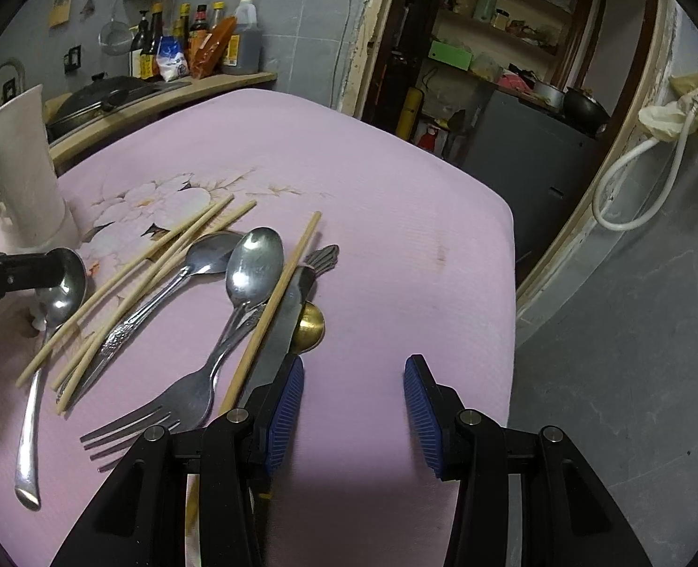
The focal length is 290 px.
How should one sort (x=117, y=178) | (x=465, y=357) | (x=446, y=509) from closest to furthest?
(x=446, y=509) → (x=465, y=357) → (x=117, y=178)

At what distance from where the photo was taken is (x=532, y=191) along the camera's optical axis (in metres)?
0.900

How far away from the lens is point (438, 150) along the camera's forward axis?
4.846ft

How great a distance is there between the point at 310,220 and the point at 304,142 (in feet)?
0.449

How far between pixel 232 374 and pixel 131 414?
5.6cm

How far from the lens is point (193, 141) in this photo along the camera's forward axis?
258 mm

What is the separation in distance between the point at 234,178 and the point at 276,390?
0.192 metres

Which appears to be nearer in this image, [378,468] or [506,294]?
[378,468]

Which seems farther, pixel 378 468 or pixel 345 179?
pixel 345 179

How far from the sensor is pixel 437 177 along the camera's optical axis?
0.293 metres

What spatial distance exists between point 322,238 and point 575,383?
73.1 centimetres

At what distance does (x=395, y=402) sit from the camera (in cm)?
12.4

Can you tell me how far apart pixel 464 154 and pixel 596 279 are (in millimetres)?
672

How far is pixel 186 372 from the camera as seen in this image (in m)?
0.115

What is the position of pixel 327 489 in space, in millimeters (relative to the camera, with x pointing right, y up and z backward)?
(-9, -82, -93)

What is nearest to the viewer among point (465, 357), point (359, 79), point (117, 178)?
point (465, 357)

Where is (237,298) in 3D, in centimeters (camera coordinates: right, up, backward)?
(-5.8, -0.8, -14.2)

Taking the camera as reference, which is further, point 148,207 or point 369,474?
point 148,207

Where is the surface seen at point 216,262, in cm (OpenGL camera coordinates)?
(-7.8, 1.2, -15.7)

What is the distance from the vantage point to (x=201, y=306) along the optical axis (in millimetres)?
140

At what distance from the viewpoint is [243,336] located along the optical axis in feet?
0.433

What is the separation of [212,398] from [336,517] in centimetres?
7.2

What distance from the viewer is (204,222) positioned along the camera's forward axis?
18.1 cm
